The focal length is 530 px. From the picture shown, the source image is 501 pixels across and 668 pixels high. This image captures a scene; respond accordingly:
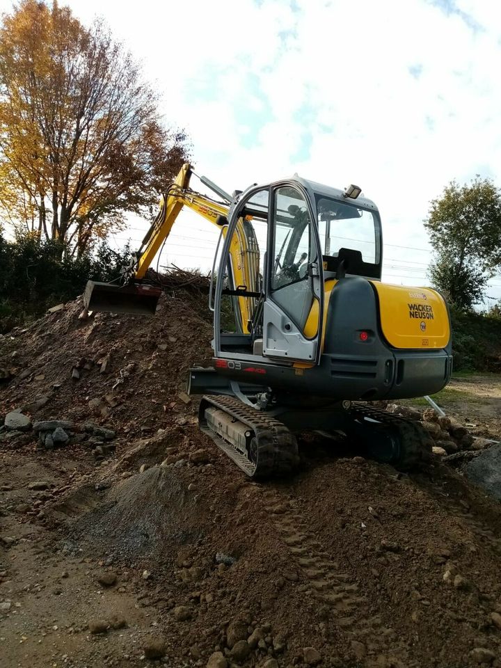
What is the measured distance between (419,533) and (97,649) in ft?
7.60

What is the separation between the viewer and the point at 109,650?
2.81 meters

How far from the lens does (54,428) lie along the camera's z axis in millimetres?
6879

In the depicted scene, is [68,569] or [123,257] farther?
[123,257]

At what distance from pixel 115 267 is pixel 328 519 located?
1358 cm

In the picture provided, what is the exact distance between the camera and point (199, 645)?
9.42ft

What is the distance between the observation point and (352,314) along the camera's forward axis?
441 cm

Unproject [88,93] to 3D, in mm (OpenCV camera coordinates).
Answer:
(-5584, -8262, 18312)

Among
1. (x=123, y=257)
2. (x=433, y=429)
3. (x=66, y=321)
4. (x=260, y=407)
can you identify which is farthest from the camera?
(x=123, y=257)

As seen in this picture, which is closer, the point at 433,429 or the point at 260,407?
the point at 260,407

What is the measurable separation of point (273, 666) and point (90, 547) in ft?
6.16

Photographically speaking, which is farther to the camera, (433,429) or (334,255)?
(433,429)

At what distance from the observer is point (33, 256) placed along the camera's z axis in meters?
15.5

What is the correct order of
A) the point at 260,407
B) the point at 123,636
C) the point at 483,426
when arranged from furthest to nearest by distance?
the point at 483,426
the point at 260,407
the point at 123,636

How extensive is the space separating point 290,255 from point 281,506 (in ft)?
7.42

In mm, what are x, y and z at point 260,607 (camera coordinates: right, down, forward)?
(59, 1590, 3094)

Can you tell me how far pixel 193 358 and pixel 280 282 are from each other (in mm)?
4038

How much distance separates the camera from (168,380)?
8.35 metres

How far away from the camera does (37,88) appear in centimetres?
1791

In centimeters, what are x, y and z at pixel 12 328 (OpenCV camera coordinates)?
(-600, -13, 1341)

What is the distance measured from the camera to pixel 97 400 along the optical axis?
26.6 ft

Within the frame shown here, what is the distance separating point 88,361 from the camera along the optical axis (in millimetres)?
8828

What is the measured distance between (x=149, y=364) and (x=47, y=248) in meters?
8.87
